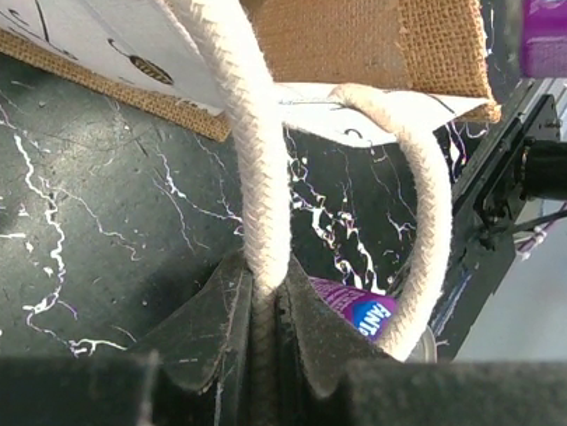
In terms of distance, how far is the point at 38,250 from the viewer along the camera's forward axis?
236 millimetres

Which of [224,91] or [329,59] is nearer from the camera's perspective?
[224,91]

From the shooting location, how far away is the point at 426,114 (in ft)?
0.555

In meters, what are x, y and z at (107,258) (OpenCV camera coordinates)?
(-0.084, 0.022, 0.261)

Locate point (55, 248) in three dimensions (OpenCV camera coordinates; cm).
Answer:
(-10.1, 1.6, 24.2)

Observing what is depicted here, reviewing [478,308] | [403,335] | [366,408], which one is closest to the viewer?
[366,408]

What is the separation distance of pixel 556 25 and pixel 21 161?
0.258 m

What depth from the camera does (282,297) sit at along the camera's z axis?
0.108 meters

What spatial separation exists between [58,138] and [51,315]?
0.079 m

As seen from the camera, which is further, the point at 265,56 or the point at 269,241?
the point at 265,56

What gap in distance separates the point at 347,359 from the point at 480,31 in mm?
139

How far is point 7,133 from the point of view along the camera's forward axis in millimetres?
221

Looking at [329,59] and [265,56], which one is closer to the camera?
[329,59]

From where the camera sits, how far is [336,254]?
0.387 meters

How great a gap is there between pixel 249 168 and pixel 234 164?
0.672 ft

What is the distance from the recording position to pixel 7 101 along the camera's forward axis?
21.9 cm

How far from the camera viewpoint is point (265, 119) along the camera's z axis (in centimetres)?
10.0

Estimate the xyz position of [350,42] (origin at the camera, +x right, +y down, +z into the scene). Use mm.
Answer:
(26, -67, 214)

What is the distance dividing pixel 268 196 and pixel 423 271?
0.063m

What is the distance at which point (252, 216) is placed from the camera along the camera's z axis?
0.371 ft

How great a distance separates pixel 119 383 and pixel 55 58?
0.733 feet

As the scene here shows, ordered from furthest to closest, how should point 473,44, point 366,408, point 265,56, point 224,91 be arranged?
point 265,56 > point 473,44 > point 224,91 > point 366,408

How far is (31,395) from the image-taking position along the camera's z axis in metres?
0.033
